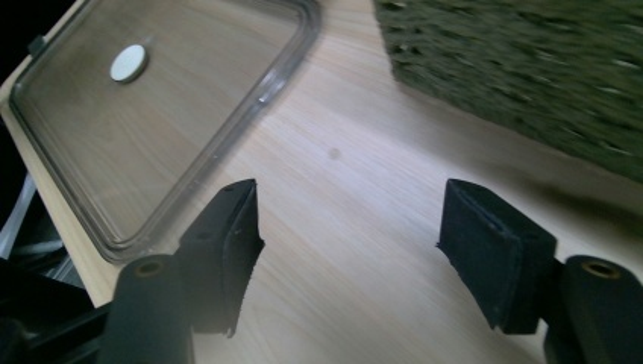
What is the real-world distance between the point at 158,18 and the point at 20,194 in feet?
4.279

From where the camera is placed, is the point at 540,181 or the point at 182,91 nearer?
the point at 540,181

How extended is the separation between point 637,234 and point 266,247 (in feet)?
0.467

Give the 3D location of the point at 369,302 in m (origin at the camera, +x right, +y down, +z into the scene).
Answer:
(0.020, 0.049, 0.133)

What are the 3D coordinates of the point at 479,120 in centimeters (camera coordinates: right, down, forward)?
(6.9, -2.6, 14.3)

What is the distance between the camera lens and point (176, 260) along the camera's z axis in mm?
70

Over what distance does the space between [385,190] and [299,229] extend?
45mm

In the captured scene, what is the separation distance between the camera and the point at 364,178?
154mm

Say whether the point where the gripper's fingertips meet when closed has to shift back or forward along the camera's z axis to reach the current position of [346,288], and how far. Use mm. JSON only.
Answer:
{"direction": "forward", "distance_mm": 26}

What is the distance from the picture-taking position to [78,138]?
0.860 ft

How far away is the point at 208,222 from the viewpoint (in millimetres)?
77

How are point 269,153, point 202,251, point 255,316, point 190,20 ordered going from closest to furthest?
point 202,251, point 255,316, point 269,153, point 190,20

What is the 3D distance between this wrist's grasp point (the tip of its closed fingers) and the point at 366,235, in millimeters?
38

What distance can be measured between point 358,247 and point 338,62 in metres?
0.105

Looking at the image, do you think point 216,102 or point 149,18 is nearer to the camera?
point 216,102

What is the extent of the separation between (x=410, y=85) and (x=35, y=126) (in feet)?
1.092

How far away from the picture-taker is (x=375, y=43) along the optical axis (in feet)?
0.595

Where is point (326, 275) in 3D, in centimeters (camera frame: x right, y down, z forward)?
(0.3, 4.1, 14.4)

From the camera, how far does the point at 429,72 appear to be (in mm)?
141

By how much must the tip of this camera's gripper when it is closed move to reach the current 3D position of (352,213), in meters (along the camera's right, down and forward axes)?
(0.006, 0.008, 0.038)

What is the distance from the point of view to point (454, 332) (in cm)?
11.8

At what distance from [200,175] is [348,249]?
102 millimetres

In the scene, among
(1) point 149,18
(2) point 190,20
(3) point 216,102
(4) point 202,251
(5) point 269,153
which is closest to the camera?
(4) point 202,251

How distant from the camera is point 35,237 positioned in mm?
1248

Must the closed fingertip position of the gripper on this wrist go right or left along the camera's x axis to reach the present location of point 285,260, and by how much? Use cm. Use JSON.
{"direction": "left", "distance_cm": 2.5}

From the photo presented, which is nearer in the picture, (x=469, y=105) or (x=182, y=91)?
(x=469, y=105)

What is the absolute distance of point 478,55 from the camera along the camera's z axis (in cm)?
11.5
